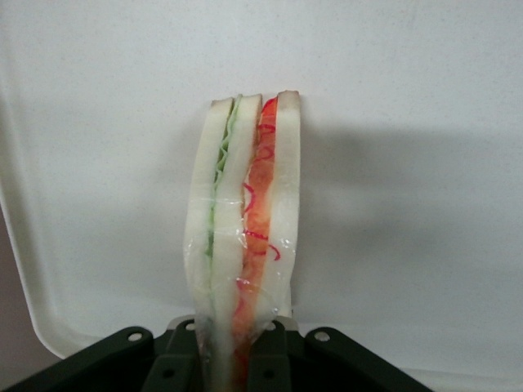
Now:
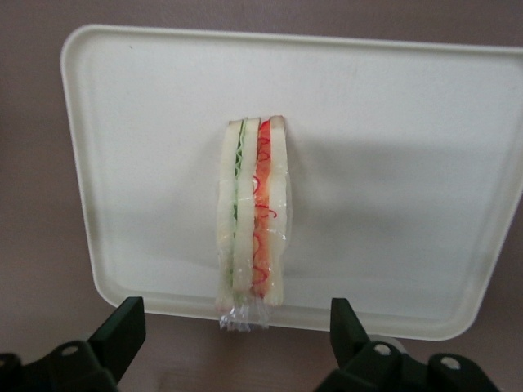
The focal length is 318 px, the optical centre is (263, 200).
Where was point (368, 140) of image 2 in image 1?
[426, 128]
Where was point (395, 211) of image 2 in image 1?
[459, 232]
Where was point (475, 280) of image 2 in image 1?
out of view
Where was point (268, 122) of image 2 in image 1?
[274, 102]
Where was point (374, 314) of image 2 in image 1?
[420, 370]
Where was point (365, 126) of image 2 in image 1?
[423, 108]
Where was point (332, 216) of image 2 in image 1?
[366, 240]
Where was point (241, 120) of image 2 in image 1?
[231, 99]
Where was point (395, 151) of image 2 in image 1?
[467, 145]
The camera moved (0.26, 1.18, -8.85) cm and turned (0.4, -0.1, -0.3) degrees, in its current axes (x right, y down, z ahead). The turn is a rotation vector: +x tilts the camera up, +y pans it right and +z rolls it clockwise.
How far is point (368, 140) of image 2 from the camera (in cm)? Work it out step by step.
In image 1: (426, 128)
Lens distortion: small
Corrected for the turn = (426, 128) rotated by (-0.4, 0.1, 0.3) degrees = (427, 131)
Shift in x = 427 - 368 = 59 px
Pixels from centre = 427 - 263 = 164 px
Depth = (focal length * move right - pixels from centre * move ahead) / shift = (318 * 0.26 - 164 * (-8.85)) / 59 = (82.68 - (-1451.4)) / 59 = 1534.08 / 59 = 26.0 cm
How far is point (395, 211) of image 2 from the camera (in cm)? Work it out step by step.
In image 1: (459, 232)
Lens distortion: small
Corrected for the turn = (459, 232) rotated by (-0.4, 0.1, 0.3) degrees = (460, 235)
Shift in x = 460 - 395 = 65 px
Pixels from centre = 460 - 263 = 197 px
Depth = (focal length * move right - pixels from centre * move ahead) / shift = (318 * 0.26 - 197 * (-8.85)) / 65 = (82.68 - (-1743.45)) / 65 = 1826.13 / 65 = 28.1 cm
